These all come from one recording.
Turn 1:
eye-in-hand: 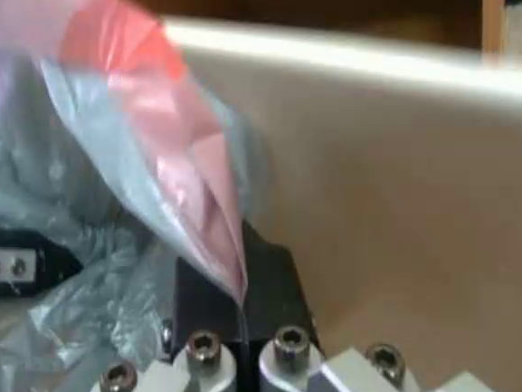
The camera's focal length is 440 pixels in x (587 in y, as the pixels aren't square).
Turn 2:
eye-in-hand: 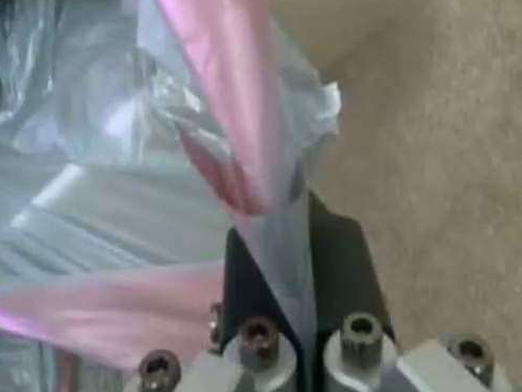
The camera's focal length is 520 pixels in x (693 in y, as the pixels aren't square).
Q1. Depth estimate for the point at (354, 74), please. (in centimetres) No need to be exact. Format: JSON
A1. {"answer_cm": 56}

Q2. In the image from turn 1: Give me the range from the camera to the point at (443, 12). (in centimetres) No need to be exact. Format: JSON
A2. {"answer_cm": 61}

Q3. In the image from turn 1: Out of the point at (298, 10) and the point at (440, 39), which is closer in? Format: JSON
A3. {"answer": "point at (440, 39)"}

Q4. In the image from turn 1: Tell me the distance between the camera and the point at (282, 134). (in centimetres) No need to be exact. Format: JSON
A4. {"answer_cm": 16}

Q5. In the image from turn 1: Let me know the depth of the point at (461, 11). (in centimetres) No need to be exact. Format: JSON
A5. {"answer_cm": 60}

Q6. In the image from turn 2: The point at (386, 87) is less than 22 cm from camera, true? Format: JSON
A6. {"answer": false}

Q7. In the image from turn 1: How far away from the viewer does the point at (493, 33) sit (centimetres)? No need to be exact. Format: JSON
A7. {"answer_cm": 38}

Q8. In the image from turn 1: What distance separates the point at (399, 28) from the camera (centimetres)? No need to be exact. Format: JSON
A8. {"answer_cm": 61}

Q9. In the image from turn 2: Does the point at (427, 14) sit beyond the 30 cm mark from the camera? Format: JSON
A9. {"answer": true}

